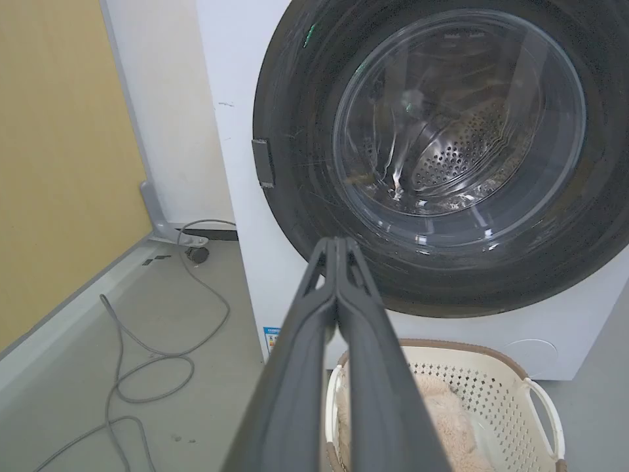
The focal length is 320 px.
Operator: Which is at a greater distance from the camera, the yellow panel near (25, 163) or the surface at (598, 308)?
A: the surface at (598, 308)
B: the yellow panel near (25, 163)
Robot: B
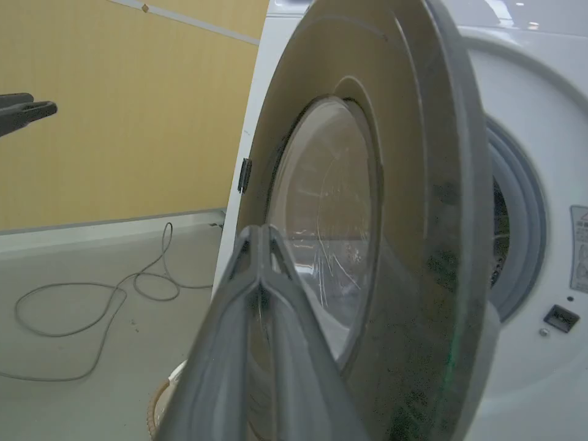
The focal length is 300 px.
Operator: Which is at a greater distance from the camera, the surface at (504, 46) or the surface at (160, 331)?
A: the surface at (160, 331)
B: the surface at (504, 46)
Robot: A
